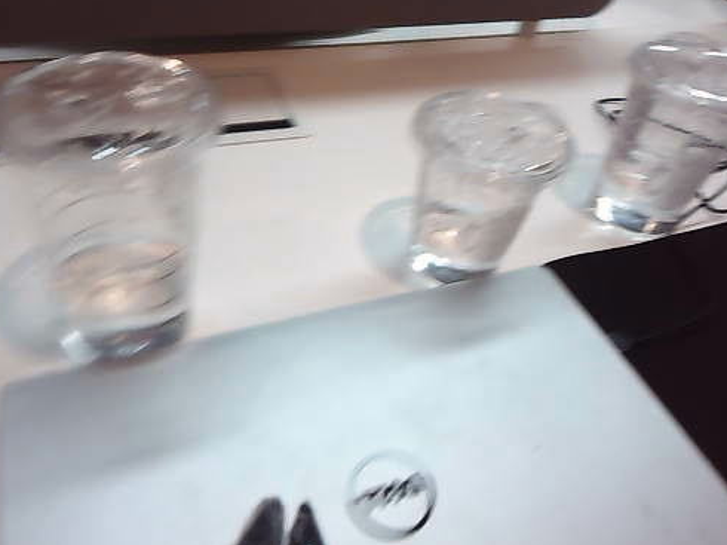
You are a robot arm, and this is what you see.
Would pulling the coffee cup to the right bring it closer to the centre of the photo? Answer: no
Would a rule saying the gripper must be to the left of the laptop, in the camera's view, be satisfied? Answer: yes
